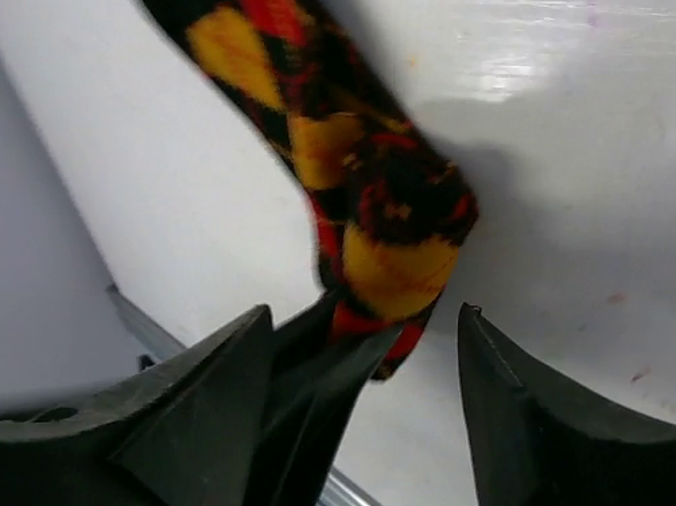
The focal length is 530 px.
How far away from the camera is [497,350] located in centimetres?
10.5

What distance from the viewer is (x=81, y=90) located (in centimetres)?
40.5

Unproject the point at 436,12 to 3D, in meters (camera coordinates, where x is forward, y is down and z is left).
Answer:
(0.144, -0.066, -0.027)

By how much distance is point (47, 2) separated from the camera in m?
0.362

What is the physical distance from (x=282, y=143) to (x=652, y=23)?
0.454 ft

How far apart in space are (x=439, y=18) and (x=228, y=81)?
0.101 m

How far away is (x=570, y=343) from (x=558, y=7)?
0.103m

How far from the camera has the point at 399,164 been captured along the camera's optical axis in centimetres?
15.3

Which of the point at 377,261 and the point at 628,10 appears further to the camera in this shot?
the point at 377,261

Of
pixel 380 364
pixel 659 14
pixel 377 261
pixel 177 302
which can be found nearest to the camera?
pixel 659 14

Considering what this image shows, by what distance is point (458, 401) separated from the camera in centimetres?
23.5

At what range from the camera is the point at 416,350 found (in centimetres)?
24.0

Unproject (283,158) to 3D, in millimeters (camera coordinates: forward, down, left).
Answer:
(225, -40, 23)

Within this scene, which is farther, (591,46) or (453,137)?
(453,137)

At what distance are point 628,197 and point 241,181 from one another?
20.1cm

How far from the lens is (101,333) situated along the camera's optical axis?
29.13 inches

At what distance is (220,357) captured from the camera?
106mm

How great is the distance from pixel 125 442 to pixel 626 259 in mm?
127

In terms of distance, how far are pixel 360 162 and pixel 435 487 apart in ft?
0.711

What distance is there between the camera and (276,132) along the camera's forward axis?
0.209 m

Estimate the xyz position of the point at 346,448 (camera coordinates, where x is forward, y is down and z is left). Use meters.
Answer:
(0.374, 0.139, -0.007)

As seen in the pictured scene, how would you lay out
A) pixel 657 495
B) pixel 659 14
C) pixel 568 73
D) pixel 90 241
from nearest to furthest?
pixel 657 495
pixel 659 14
pixel 568 73
pixel 90 241

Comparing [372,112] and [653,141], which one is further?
[372,112]
